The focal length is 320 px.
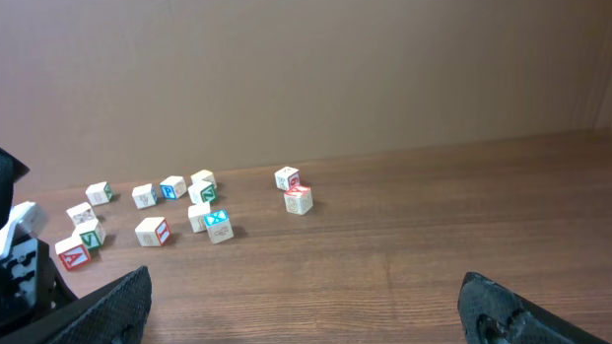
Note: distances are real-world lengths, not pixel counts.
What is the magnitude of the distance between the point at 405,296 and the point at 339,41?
1.348 feet

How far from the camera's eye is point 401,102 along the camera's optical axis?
22.91 inches

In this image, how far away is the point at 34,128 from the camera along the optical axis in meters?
0.62

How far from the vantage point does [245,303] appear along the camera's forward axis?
0.33 metres

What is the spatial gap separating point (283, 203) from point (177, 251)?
166 mm

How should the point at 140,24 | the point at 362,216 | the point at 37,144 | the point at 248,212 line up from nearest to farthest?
1. the point at 362,216
2. the point at 248,212
3. the point at 140,24
4. the point at 37,144

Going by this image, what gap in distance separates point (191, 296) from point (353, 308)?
0.580 feet

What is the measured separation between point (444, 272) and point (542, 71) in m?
0.45

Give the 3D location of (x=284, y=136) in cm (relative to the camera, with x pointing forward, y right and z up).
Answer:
(61.9, -4.2, 6.9)

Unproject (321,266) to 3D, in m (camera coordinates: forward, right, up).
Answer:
(0.367, 0.018, -0.108)

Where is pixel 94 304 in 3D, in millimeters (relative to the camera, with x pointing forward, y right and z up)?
(71, -47, -30)

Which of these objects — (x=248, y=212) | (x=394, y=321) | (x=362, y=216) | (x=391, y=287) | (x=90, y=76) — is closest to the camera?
(x=394, y=321)

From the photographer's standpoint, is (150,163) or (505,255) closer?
(505,255)

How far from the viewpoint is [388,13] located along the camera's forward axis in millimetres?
516

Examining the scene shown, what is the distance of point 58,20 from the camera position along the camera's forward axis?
52.9 cm

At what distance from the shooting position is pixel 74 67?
56.5cm

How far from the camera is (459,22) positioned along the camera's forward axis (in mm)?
519

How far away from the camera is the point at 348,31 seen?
52.9cm

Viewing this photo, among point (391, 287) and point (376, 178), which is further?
point (376, 178)

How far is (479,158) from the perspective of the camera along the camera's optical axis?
550mm

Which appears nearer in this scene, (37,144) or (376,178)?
(376,178)

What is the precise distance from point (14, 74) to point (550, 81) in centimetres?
96.0

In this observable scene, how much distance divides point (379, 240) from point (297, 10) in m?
0.38
